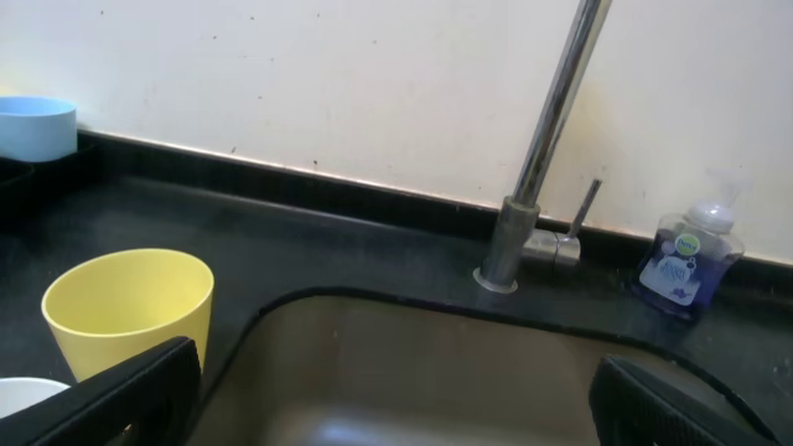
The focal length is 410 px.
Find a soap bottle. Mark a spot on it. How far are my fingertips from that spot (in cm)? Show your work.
Where the fingertips would meet: at (395, 351), depth: about 9.9 cm
Soap bottle: at (695, 252), depth: about 43.4 cm
Ahead = object depth - fingertip depth = 43.4 - 9.9 = 33.5 cm
Right of the fingertips: about 32.4 cm
Down from the fingertips: about -0.3 cm
Straight-line distance = sqrt(ahead^2 + right^2 + down^2) = sqrt(33.5^2 + 32.4^2 + (-0.3)^2) = 46.6 cm
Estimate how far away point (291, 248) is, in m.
0.429
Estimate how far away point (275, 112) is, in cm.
47.8
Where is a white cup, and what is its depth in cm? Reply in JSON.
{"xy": [22, 390], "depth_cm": 23.5}
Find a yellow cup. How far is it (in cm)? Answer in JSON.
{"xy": [128, 301], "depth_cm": 25.5}
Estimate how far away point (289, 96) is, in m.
0.470
